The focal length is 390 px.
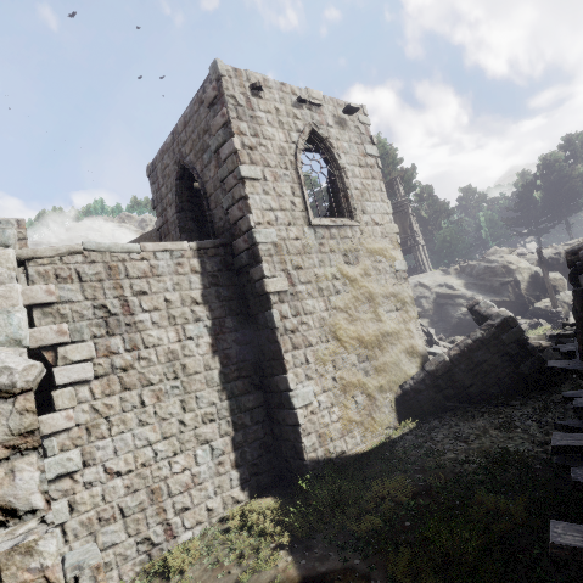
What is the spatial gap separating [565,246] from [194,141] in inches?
1058

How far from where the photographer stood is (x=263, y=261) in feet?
32.4

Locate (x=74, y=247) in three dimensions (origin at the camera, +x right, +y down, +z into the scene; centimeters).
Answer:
(-468, -94, 847)

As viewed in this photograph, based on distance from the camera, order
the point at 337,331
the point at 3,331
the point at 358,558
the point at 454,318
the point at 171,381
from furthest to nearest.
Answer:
1. the point at 454,318
2. the point at 337,331
3. the point at 171,381
4. the point at 358,558
5. the point at 3,331

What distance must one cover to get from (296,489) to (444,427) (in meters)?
4.52

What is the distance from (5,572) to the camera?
251cm

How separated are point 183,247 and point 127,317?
2.29 meters

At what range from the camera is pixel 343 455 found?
392 inches

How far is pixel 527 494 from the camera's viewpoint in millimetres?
6964

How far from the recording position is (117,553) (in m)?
7.61

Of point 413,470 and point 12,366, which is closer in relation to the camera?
point 12,366

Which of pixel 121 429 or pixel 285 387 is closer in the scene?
pixel 121 429

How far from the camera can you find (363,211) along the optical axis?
12.8 m

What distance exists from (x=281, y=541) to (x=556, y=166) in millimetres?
48701

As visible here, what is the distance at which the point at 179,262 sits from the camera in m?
9.88

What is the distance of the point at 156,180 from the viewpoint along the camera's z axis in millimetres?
14419

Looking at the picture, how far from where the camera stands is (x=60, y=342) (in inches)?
306

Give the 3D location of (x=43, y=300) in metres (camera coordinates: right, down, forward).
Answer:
(-4.97, 0.18, 7.81)

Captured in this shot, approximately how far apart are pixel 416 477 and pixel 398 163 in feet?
115

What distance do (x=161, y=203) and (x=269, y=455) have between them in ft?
31.3

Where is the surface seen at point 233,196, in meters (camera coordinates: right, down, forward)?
(-1.55, -2.50, 10.39)

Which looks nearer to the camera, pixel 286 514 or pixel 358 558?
pixel 358 558

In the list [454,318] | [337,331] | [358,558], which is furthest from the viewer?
[454,318]
